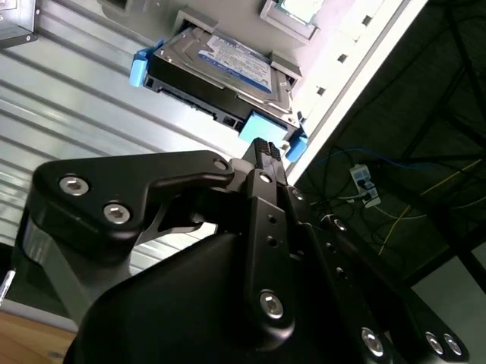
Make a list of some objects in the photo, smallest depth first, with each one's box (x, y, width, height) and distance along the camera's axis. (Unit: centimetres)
1. metal bracket: [172, 6, 47, 30]; 26.0 cm
2. metal bracket: [270, 51, 32, 39]; 28.3 cm
3. metal bracket: [260, 0, 60, 45]; 28.8 cm
4. gray metal panel: [59, 0, 298, 71]; 29.2 cm
5. gray metal panel: [0, 1, 247, 272]; 35.3 cm
6. white power strip: [349, 165, 32, 44]; 132.0 cm

